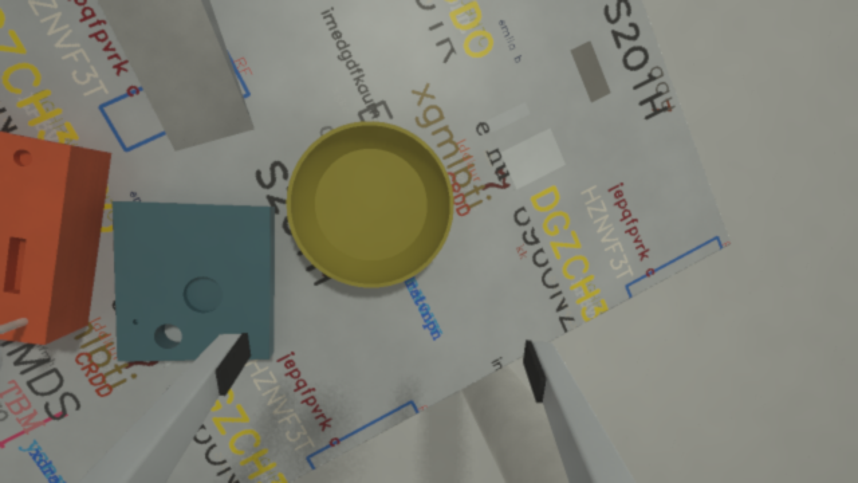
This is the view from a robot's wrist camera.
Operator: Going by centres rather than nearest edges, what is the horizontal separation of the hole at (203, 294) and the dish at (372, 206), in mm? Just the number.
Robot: 143
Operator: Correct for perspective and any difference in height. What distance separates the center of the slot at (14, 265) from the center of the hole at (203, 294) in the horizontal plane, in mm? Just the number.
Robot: 106
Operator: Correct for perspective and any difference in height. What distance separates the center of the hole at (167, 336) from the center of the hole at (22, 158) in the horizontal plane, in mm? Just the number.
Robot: 144
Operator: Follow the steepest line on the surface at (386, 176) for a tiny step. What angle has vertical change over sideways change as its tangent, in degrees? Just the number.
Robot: 0
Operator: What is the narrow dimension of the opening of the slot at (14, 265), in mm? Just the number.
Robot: 9
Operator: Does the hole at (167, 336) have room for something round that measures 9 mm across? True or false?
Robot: true
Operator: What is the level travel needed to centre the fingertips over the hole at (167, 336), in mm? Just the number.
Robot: 165
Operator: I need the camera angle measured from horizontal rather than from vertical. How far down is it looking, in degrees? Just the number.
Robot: 80
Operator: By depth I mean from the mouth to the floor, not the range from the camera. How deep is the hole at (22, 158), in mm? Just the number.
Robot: 5
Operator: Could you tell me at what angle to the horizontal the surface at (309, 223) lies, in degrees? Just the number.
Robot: 59
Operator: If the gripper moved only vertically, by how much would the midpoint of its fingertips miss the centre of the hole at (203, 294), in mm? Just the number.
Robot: 131
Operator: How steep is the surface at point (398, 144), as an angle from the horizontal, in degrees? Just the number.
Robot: 61
